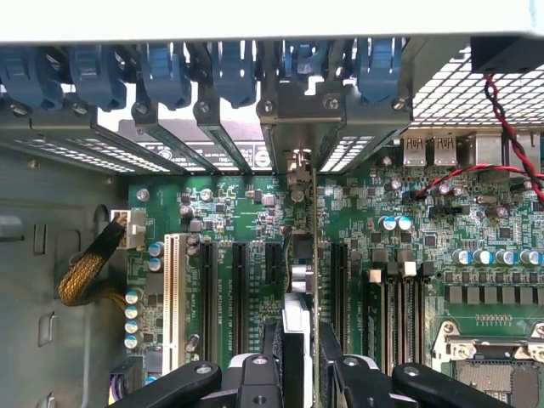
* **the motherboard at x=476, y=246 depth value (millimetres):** 207
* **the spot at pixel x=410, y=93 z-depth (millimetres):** 106
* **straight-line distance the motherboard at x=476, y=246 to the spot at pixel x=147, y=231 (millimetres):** 209
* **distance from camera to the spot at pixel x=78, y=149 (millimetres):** 139
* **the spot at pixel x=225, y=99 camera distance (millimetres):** 99
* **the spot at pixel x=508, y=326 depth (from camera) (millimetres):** 204
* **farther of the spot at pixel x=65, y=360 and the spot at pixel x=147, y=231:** spot at pixel x=147, y=231
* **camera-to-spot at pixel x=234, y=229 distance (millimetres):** 215
